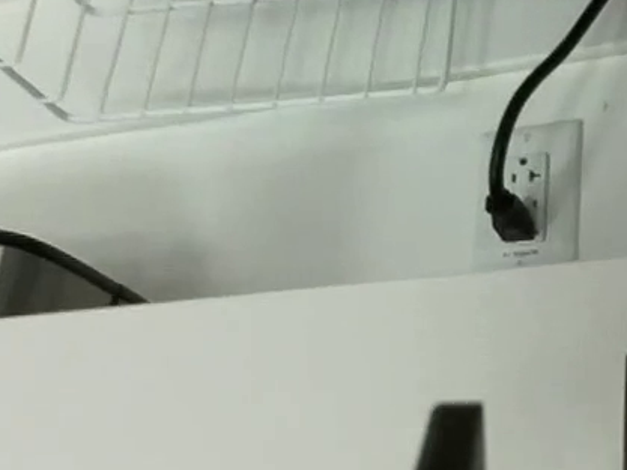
- From where the camera stands, is pixel x=57, y=38 or pixel x=543, y=189 closer? Tell me briefly.
- Closer: pixel x=543, y=189
- Tell me the distance from the camera to pixel x=546, y=188. Tell me briefly.
- Depth: 730 millimeters.
- Please compute the straight-line distance between pixel x=460, y=48 and pixel x=158, y=8. Tell me briefly.
- About 280 millimeters.
- Please report the distance between the lens and pixel x=460, y=48. Tell me briefly.
- Close to 813 millimeters.
- Range to pixel x=545, y=457? Tell me briefly.
- Approximately 310 millimeters.
